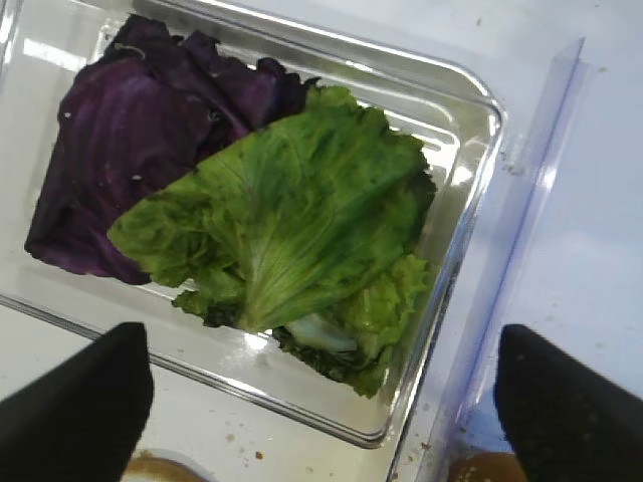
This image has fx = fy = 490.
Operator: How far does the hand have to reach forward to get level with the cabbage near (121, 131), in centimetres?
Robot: To be level with the cabbage near (121, 131), the gripper must still advance 9.9 centimetres.
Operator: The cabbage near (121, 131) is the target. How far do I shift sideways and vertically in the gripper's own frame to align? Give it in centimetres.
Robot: To center the cabbage near (121, 131) on the tool axis, the gripper moves 8.0 centimetres to the left and 3.7 centimetres up.
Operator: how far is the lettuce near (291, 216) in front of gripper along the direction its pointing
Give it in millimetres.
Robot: Along where the gripper points, the separation between its tips and the lettuce near (291, 216) is 83 millimetres.
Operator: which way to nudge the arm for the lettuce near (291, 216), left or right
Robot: The lettuce near (291, 216) lies to the gripper's left.
